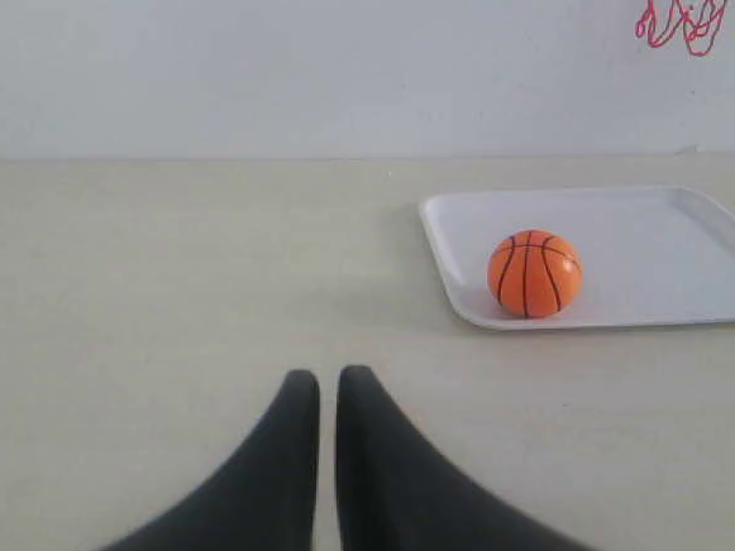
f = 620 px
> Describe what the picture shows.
A small orange basketball sits in a white tray on a pale tabletop, with a gripper's two dark fingers reaching in from the bottom edge.
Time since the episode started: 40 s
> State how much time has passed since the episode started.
40 seconds
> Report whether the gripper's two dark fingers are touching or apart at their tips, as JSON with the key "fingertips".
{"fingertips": "apart"}
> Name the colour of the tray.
The tray is white.
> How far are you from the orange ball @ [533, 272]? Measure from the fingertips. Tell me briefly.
Estimated at 31.0 cm.
